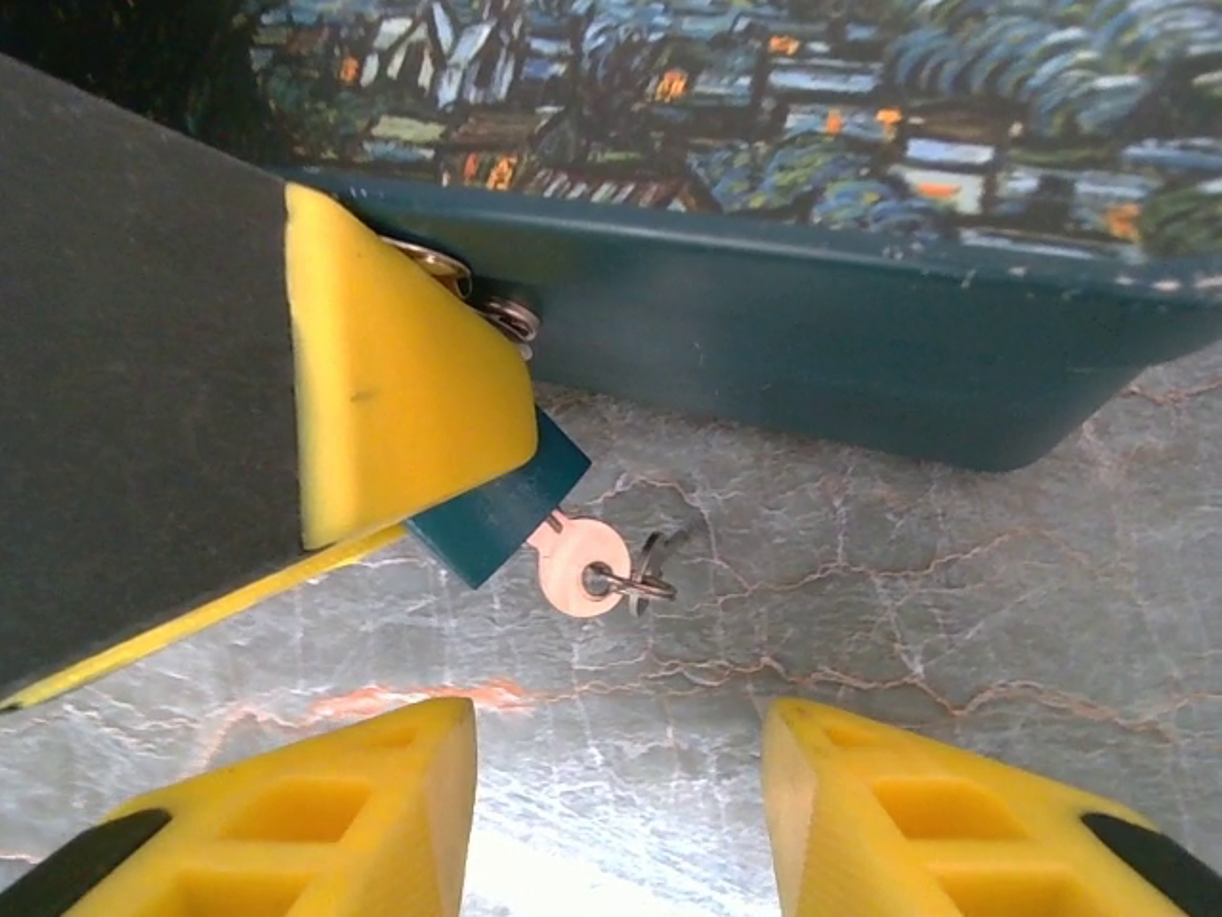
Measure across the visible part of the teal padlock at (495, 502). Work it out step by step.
Real size ≈ 2.6 cm
Edge pixels: (439, 559), (564, 434)
Size in pixels = √((564 − 439)² + (559 − 434)²) = 177 px
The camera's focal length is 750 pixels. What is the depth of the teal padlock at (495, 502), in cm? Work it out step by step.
Distance = focal length × real size ÷ size in pixels = 750 × 2.6 ÷ 177 = 11.0 cm
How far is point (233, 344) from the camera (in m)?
0.065
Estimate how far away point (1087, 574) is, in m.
0.124
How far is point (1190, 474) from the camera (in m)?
0.122
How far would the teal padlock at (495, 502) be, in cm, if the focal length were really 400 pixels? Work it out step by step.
Distance = focal length × real size ÷ size in pixels = 400 × 2.6 ÷ 177 = 5.9 cm
